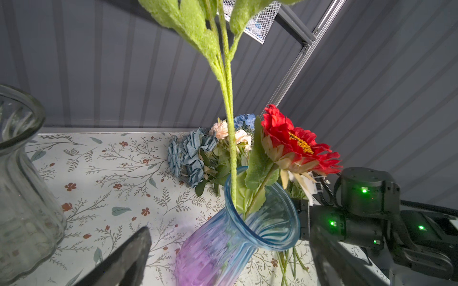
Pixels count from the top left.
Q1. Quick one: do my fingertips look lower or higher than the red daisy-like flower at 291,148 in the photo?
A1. lower

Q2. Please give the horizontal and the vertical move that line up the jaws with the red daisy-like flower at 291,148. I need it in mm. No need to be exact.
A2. right: 56 mm / up: 21 mm

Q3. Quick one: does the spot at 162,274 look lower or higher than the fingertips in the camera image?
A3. lower

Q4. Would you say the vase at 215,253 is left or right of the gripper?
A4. left

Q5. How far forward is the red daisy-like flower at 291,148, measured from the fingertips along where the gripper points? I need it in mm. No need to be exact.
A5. 61 mm

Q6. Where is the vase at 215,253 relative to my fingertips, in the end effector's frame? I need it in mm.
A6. left: 16 mm / down: 124 mm / forward: 64 mm

